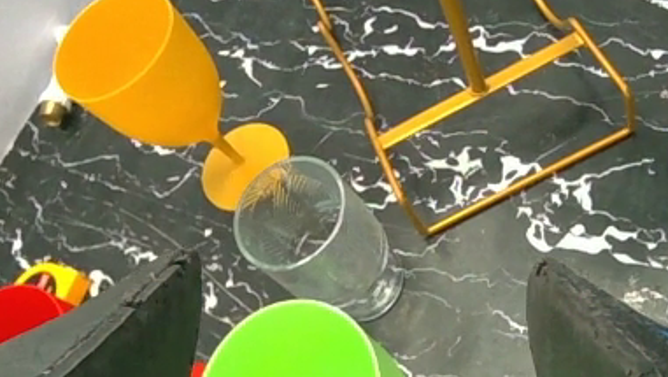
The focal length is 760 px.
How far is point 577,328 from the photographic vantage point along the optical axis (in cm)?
11.3

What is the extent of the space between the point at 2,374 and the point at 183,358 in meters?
0.056

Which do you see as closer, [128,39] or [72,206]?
[128,39]

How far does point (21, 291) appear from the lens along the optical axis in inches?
15.50

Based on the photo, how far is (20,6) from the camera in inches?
27.42

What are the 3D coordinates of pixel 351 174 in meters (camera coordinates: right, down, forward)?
(0.013, -0.010, 0.548)

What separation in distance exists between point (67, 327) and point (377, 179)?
17.19 inches

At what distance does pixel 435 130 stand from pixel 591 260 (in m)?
0.146

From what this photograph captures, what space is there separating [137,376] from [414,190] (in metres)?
0.416

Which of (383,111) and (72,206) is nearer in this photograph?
(383,111)

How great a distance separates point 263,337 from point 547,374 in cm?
22.0

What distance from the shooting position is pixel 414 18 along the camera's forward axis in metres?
0.589

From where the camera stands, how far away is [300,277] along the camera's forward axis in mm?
410

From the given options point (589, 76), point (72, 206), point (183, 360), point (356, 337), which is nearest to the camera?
point (183, 360)

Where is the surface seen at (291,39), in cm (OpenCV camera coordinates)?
(-3.4, -12.4, 63.2)

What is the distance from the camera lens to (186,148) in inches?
24.53

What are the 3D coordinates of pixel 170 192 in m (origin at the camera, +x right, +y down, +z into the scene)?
(-0.128, 0.003, 0.609)

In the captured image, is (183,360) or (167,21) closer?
(183,360)

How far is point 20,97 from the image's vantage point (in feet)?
2.351

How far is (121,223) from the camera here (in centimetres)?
61.6

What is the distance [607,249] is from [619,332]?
1.216 feet

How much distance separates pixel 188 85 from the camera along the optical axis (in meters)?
0.465

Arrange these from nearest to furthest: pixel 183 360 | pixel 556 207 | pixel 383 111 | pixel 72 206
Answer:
pixel 183 360, pixel 556 207, pixel 383 111, pixel 72 206
